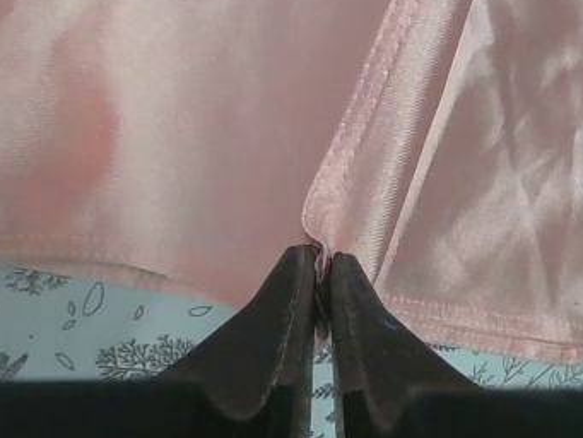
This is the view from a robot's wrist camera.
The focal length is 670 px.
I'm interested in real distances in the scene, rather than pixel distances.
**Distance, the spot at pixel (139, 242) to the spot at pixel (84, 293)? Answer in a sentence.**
In the real scene, the spot at pixel (139, 242) and the spot at pixel (84, 293) are separated by 0.022 meters, point to point.

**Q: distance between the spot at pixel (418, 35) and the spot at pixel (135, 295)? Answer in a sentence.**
The straight-line distance between the spot at pixel (418, 35) and the spot at pixel (135, 295) is 0.114 meters.

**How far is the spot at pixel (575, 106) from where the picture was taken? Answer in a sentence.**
In this image, the depth of the spot at pixel (575, 106) is roughly 0.233 meters.

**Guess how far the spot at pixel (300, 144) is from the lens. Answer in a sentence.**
Measured from the camera, the spot at pixel (300, 144) is 0.196 meters away.

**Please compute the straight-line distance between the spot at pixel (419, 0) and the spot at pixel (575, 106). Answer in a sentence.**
Measured in 3D, the distance from the spot at pixel (419, 0) to the spot at pixel (575, 106) is 0.082 meters.

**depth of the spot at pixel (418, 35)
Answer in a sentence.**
From the viewpoint of this photo, the spot at pixel (418, 35) is 0.190 meters away.

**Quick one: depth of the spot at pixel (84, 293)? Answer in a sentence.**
The distance between the lens and the spot at pixel (84, 293) is 0.201 meters.

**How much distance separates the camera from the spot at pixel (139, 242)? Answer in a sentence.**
The camera sees the spot at pixel (139, 242) at a depth of 0.199 meters.

